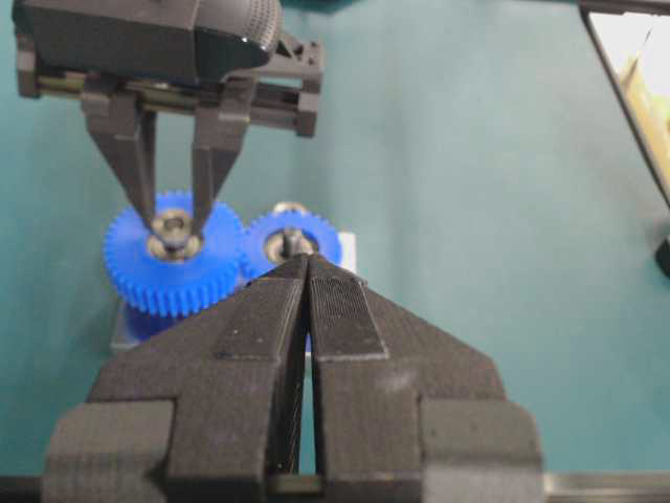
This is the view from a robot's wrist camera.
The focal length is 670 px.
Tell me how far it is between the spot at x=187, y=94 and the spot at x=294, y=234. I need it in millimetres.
roughly 106 millimetres

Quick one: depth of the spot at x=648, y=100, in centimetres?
Estimated at 56 centimetres.

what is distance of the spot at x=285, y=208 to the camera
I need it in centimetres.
The depth is 44 centimetres.

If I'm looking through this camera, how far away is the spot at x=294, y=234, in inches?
Depth: 14 inches.

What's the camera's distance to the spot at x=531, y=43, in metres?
0.60 metres from the camera.

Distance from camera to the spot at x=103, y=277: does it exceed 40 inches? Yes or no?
No.

